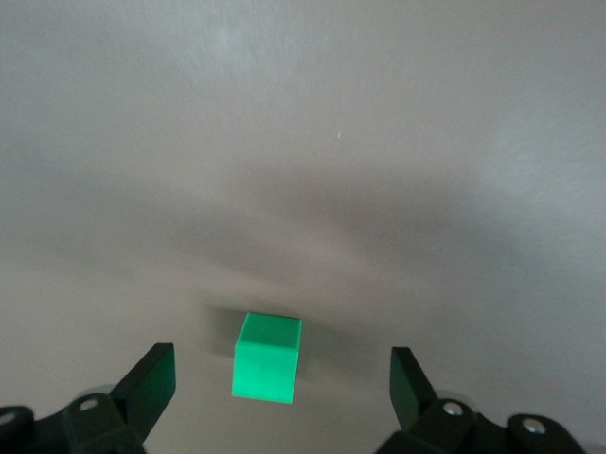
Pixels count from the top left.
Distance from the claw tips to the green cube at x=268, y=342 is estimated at 0.023 m.
